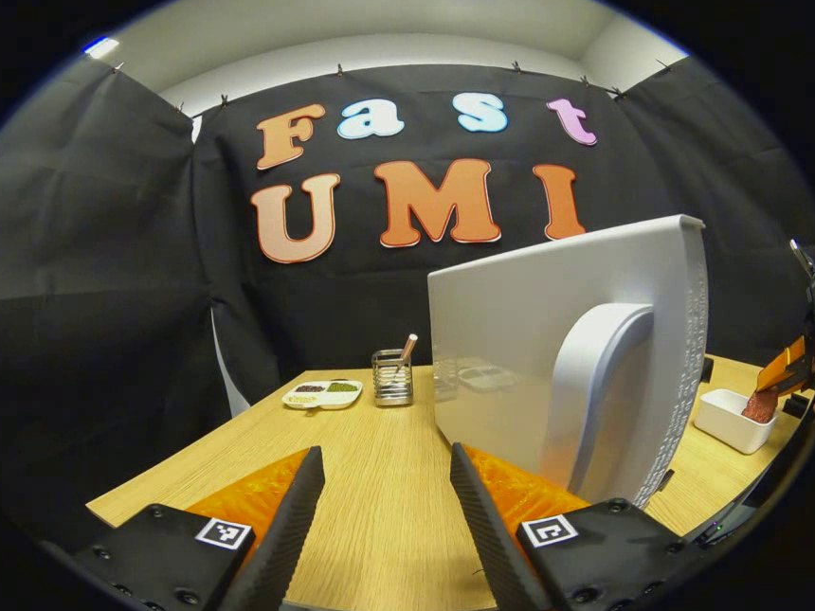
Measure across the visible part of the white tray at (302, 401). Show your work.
Physical size ≈ 16.7 cm
Edges: (285, 394), (359, 394)
Apparent size = 359 − 285 = 74 px
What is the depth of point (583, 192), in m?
0.756
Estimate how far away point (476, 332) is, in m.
0.303
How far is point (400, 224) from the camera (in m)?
0.858
